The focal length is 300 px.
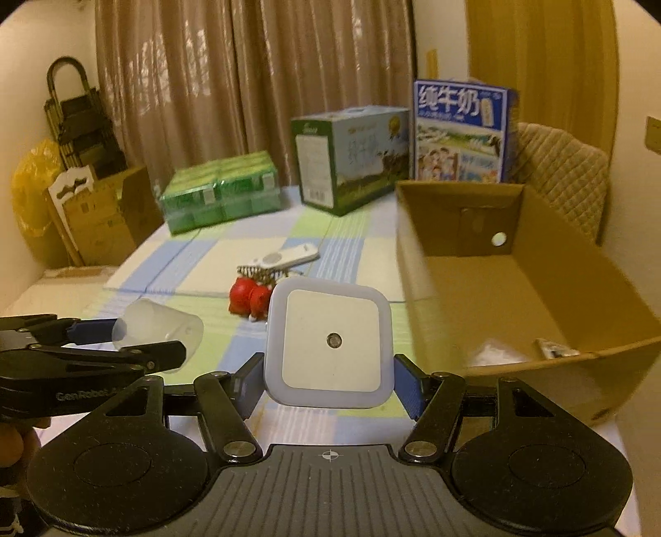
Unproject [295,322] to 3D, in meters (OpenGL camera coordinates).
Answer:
(-0.015, -0.016, -0.133)

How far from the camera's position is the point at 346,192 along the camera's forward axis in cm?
61.0

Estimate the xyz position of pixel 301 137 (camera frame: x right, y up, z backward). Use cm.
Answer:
(-6.0, 30.6, -58.2)

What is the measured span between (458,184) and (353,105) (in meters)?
1.167

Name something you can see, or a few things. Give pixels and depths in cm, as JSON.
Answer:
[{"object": "white remote", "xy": [289, 256], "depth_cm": 49.3}, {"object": "box", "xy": [529, 285], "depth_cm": 40.2}, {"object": "square white night light", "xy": [329, 342], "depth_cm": 13.3}, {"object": "quilted chair", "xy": [566, 174], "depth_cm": 59.1}, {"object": "red figurine", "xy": [244, 298], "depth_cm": 39.5}, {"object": "cup", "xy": [157, 326], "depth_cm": 18.7}]

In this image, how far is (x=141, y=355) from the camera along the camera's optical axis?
144 millimetres

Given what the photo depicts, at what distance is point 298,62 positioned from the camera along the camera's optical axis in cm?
125.2

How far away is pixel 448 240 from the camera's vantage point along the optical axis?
18.07 inches

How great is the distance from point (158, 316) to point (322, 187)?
1.587 feet

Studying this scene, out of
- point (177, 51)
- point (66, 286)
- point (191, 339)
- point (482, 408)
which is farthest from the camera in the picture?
point (177, 51)

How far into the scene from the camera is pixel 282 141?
1.456 metres

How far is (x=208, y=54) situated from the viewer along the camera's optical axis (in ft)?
3.896

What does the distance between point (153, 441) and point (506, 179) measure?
0.688 m

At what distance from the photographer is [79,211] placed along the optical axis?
1.010 meters

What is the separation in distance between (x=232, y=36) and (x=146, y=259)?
1.318m

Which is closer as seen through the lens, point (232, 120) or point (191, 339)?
point (191, 339)

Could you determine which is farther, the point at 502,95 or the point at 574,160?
the point at 574,160

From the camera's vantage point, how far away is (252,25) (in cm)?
107.6
